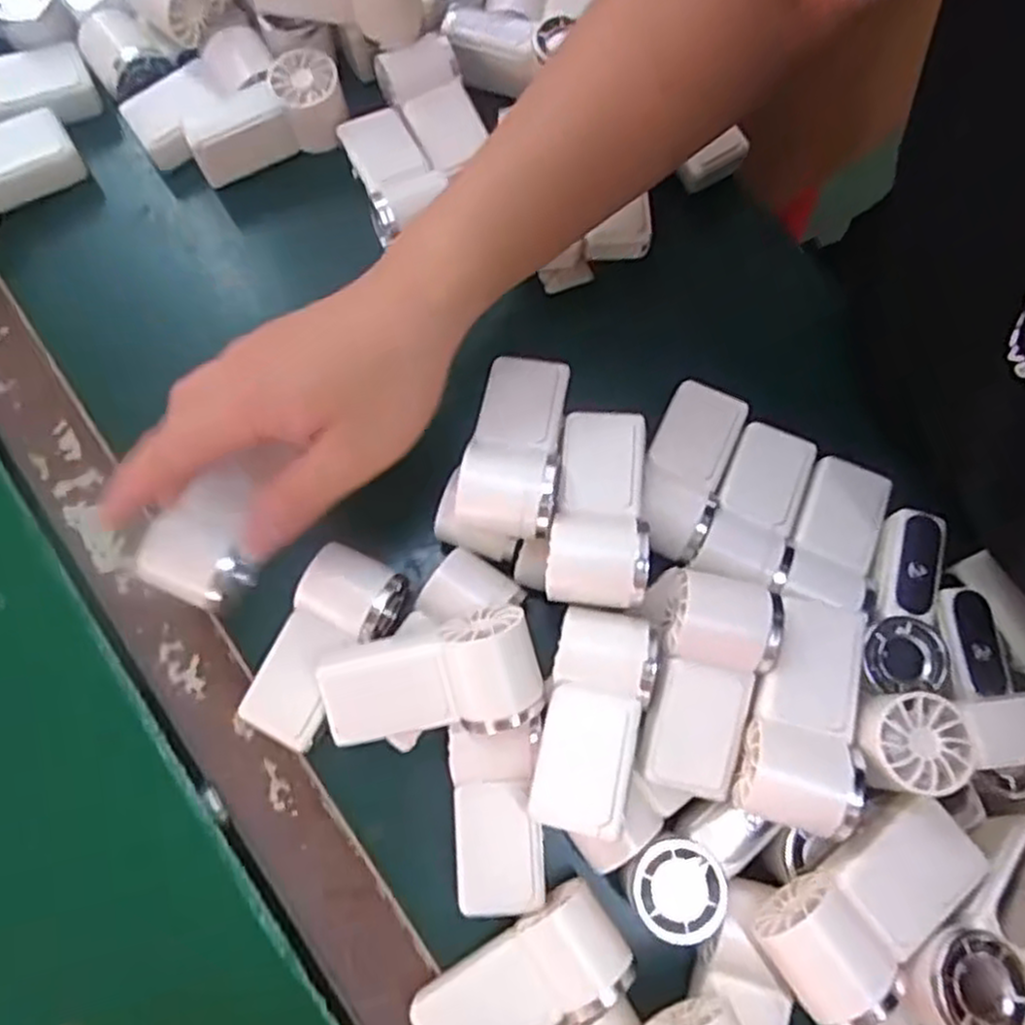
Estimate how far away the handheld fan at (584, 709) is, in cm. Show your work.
Edges: (614, 613), (573, 834)
Actual size: about 9.9 cm
Size in pixels = sqrt((614 - 573)^2 + (834 - 613)^2) = 225 px
Focal length: about 760 px
Distance from the camera = focal length * actual size / size in pixels = 760 * 9.9 / 225 = 33.4 cm
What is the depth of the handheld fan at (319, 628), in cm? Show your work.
Edges: (372, 558), (267, 736)
Actual size: about 10.1 cm
Size in pixels = sqrt((372 - 267)^2 + (736 - 558)^2) = 207 px
Distance from the camera = focal length * actual size / size in pixels = 760 * 10.1 / 207 = 37.1 cm
